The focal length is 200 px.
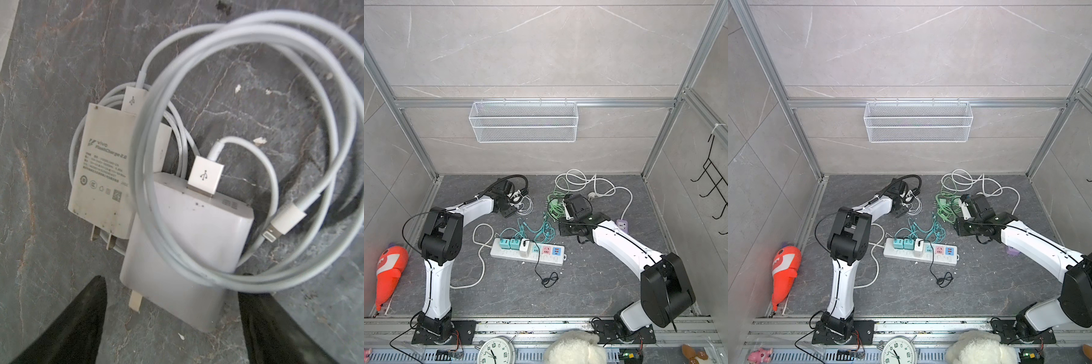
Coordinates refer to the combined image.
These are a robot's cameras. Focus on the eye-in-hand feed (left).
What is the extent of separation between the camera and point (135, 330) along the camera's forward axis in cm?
14.6

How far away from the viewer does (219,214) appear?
0.08m

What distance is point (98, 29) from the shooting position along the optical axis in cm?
13.1

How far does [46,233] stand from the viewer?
0.584ft

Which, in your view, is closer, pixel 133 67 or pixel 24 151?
pixel 133 67

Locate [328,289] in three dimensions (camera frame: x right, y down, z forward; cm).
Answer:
(6.5, 4.5, 9.6)

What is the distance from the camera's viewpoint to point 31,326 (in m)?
0.20

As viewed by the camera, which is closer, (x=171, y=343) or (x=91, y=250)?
(x=171, y=343)

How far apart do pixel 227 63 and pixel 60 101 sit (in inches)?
5.08

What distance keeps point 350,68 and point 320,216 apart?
0.06 m

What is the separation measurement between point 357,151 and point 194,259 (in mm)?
78

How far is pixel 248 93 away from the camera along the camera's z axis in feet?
0.33

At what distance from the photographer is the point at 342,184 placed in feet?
0.29

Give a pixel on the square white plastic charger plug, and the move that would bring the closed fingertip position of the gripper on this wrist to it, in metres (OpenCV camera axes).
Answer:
(196, 240), offset (0.011, -0.025, -0.012)

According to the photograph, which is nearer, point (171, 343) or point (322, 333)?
point (322, 333)

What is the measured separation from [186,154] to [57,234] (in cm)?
13.5

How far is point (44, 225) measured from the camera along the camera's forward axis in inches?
7.00

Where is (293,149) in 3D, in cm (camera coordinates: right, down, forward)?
(5.1, -1.4, 9.5)
